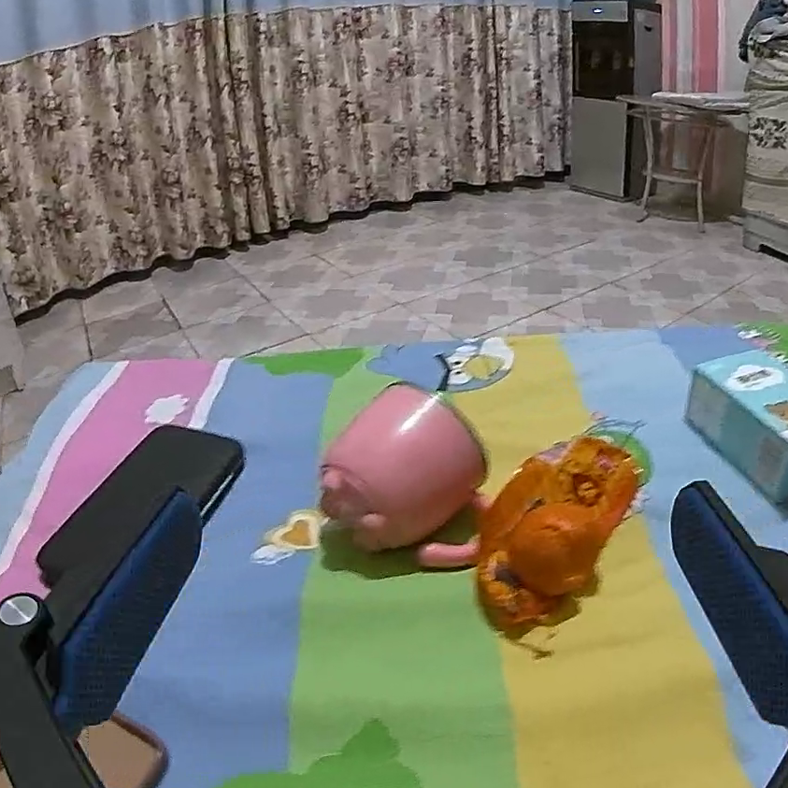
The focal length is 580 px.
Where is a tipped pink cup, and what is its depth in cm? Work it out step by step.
Position in the image: (401, 483)
Opposite edges: (387, 549), (425, 392)
Apparent span = √((425 − 387)² + (549 − 392)²) = 162 px
Real span ≈ 8.4 cm
Distance from the camera = focal length × real span / apparent span = 580 × 8.4 / 162 = 30.1 cm
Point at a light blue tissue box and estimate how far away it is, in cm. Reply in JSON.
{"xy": [770, 422], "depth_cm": 30.3}
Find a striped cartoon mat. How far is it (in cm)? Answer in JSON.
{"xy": [396, 680], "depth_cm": 22.4}
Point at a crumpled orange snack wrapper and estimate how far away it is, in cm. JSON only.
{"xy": [560, 530], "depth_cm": 25.2}
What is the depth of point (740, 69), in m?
2.214
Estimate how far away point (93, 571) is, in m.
0.072
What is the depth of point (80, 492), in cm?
32.5
